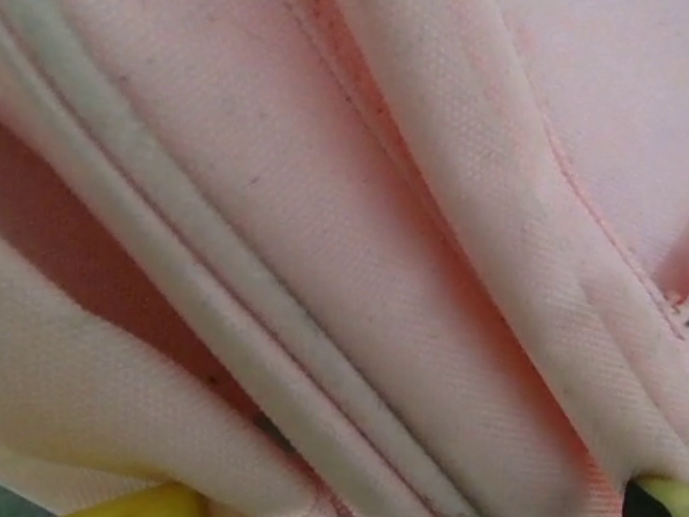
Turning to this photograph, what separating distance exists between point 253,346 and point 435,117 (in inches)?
1.36

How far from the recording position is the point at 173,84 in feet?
0.243

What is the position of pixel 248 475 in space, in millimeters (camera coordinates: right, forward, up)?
(-11, 82, -26)

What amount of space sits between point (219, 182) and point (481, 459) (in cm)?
4.9

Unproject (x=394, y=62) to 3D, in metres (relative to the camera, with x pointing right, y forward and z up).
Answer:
(0.006, 0.079, 0.023)

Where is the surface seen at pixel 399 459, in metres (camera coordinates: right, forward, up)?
(0.007, 0.085, -0.026)

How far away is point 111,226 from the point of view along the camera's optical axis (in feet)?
0.250

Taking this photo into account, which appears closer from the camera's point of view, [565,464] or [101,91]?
[101,91]

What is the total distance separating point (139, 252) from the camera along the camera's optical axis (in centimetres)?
7.7

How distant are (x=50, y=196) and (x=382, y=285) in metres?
0.040

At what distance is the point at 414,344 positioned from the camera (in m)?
0.084

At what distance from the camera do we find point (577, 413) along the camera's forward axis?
3.41 inches

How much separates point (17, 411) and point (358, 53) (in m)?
0.058

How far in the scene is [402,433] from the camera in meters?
0.086

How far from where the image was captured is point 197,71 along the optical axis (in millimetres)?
76

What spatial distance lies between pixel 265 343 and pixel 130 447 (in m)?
0.019

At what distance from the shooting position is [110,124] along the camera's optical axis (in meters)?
0.072

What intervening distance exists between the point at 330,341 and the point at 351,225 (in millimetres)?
14

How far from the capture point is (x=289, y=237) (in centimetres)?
7.9
